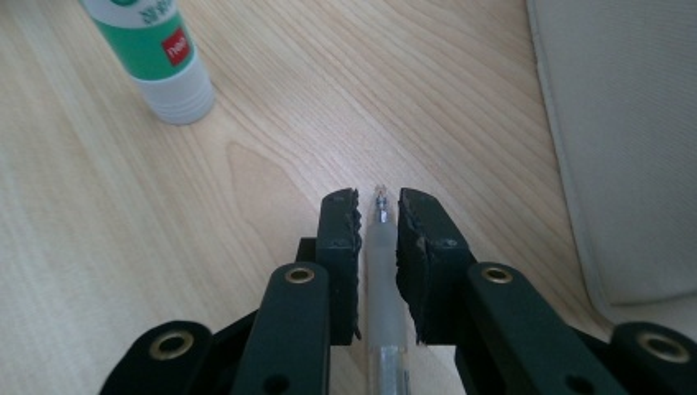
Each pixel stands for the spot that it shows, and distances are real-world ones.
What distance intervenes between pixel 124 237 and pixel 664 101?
6.51 inches

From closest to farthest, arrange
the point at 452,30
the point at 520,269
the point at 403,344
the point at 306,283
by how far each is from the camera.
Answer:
the point at 306,283 < the point at 403,344 < the point at 520,269 < the point at 452,30

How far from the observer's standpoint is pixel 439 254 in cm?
7.2

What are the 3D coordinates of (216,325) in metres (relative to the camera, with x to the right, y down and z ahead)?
(-0.042, 0.040, 0.113)

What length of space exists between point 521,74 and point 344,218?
129mm

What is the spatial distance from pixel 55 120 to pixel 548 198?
7.85 inches

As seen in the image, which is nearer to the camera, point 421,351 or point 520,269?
point 421,351

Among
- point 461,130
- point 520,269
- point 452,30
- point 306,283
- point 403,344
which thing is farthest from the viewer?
point 452,30

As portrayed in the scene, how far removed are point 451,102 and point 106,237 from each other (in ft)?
0.473

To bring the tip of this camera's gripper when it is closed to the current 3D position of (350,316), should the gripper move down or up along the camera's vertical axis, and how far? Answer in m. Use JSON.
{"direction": "down", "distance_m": 0.019}

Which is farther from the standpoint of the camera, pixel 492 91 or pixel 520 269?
pixel 492 91

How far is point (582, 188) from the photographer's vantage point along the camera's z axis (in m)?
0.122

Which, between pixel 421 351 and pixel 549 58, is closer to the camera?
pixel 421 351

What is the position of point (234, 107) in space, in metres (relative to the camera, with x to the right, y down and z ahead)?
(-0.048, -0.038, 0.151)

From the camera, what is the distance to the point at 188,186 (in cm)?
13.4

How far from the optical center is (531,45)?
173 mm

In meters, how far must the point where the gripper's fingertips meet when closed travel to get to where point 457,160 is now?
0.051

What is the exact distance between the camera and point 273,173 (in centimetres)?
13.7

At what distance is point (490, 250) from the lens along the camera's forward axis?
4.95 inches

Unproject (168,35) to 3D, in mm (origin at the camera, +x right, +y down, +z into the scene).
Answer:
(-58, -52, 114)

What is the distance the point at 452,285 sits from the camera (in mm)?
74

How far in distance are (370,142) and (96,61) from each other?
13.0 cm

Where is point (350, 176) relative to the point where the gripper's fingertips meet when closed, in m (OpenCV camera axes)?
(-0.008, -0.014, 0.025)

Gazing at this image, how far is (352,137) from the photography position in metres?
0.146

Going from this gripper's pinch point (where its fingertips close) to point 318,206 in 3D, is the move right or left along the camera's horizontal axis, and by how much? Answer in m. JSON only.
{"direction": "left", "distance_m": 0.020}

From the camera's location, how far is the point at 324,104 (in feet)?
0.501

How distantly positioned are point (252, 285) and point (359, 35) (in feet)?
0.412
